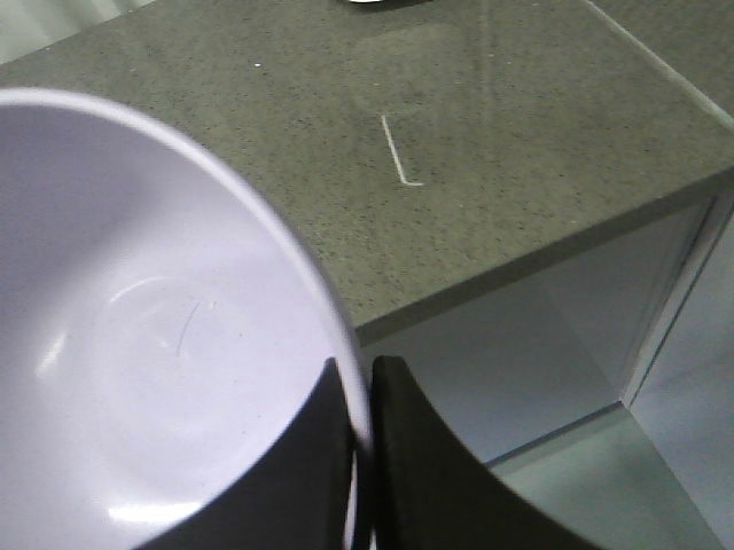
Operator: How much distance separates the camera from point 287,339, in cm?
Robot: 14.1 centimeters
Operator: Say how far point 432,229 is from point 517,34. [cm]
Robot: 24.4 centimeters
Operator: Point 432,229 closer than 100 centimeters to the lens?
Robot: Yes
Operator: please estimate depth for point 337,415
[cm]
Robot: 9.0 centimeters
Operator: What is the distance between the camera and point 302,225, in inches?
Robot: 19.6 inches
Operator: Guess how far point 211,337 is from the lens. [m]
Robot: 0.153 meters
